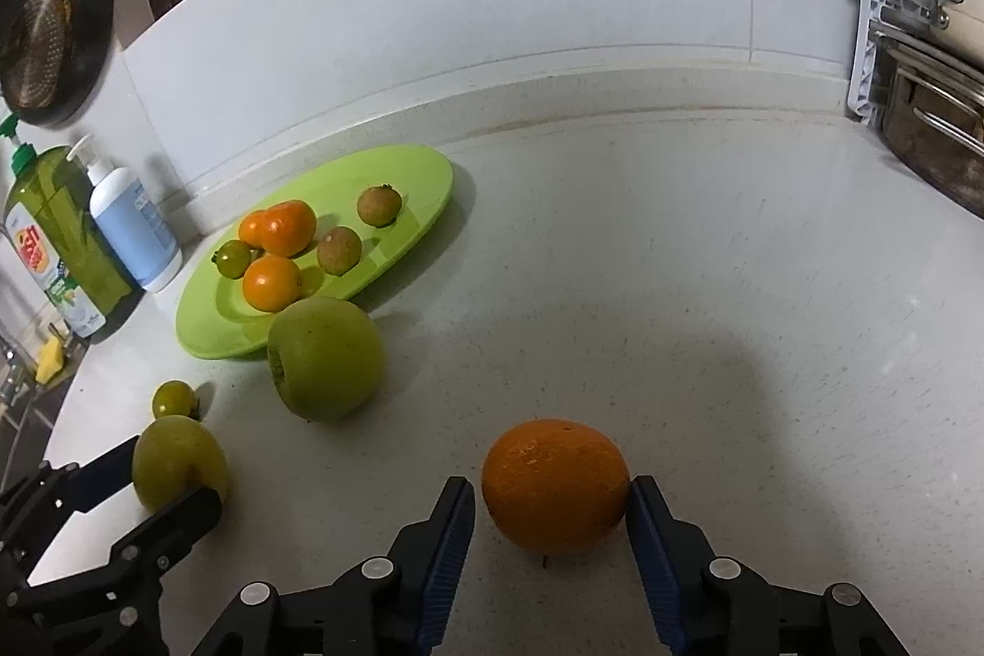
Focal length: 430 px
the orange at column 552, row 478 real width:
38 millimetres
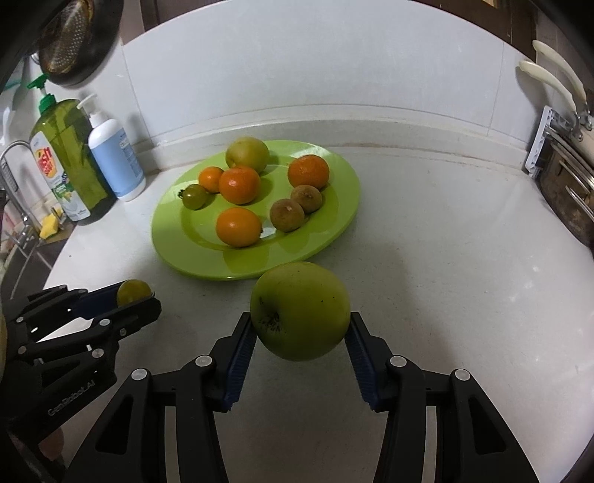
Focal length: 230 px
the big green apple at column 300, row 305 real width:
46 millimetres
